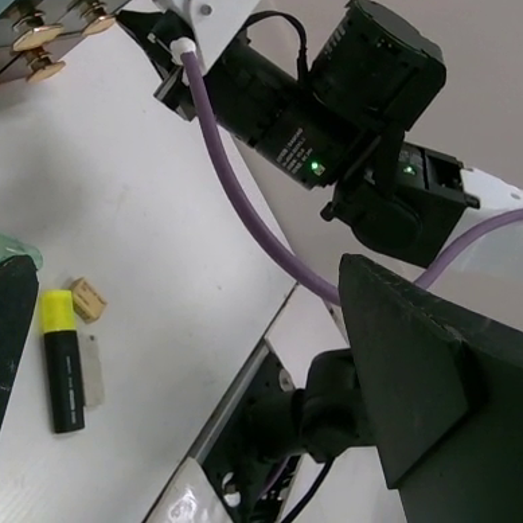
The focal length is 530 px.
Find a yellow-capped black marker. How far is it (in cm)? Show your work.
Location: (58, 313)
Endpoints: (56, 290), (70, 430)
Span in pixels = sqrt((70 - 56)^2 + (430 - 290)^2) = 141 px
Physical span: about 10.3 cm
Depth = focal length * physical span / span in pixels = 530 * 10.3 / 141 = 38.7 cm
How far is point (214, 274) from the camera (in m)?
0.62
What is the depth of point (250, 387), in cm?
57.4
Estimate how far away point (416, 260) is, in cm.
35.4
